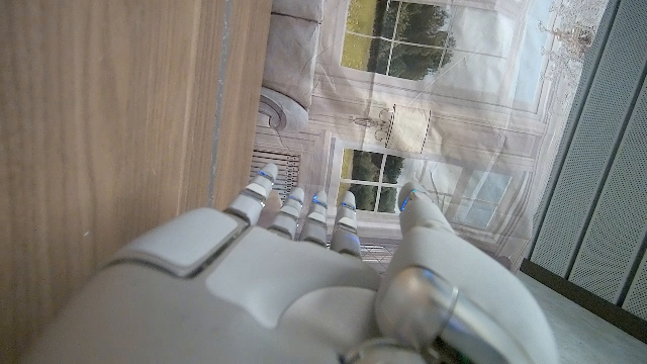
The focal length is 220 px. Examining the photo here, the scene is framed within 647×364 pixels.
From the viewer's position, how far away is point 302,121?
608mm

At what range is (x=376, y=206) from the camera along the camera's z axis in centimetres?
69.1

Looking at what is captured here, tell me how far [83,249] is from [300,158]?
1.652 ft

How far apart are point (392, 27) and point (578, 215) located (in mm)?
1381

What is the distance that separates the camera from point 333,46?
0.568m

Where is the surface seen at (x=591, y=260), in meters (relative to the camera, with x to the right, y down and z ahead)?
(1.280, 0.315, 1.090)

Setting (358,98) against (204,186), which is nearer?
(204,186)

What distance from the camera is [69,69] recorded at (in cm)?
11.9

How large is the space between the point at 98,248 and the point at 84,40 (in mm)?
120

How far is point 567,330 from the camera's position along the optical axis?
2.901ft

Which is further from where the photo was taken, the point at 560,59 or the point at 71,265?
the point at 560,59

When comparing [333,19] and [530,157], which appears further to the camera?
[530,157]

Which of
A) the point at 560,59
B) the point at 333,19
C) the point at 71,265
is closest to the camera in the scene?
the point at 71,265

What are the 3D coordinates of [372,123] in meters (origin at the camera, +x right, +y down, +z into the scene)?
(0.125, -0.170, 0.624)

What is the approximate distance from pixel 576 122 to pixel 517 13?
3.769ft

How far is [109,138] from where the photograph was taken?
0.495ft

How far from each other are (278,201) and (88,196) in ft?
1.624

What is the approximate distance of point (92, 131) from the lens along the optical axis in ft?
0.453

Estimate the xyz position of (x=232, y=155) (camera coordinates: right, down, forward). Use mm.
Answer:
(-174, -58, 409)

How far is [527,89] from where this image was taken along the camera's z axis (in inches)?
23.58

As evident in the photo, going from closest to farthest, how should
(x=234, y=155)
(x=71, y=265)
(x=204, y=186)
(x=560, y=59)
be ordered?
(x=71, y=265)
(x=204, y=186)
(x=234, y=155)
(x=560, y=59)

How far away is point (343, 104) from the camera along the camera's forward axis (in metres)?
0.607

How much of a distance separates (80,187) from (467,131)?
74.1cm
